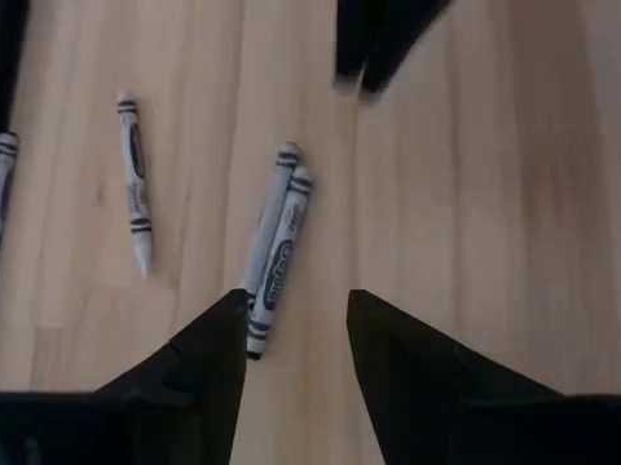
Which direction, left or right, in the image should the grey crayon at [8, 140] be carried to place it onto the white crayon at [260, 318]?
Answer: Right.
Which way, right or left in the camera's view, would the grey crayon at [8, 140] move if kicked on the side turned away from the white crayon at [260, 318]?
Answer: Right.
